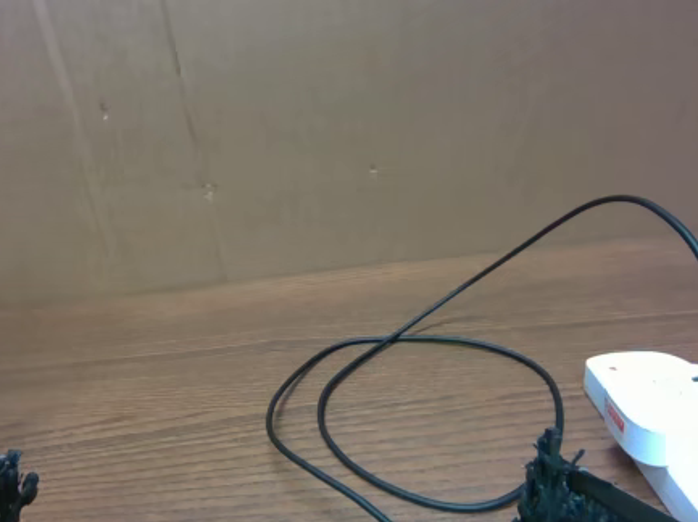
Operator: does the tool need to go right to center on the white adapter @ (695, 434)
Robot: Yes
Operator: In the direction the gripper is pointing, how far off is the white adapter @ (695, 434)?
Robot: 0.139 metres
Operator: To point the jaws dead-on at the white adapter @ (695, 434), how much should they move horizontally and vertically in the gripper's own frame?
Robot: Right: 0.214 metres, down: 0.106 metres
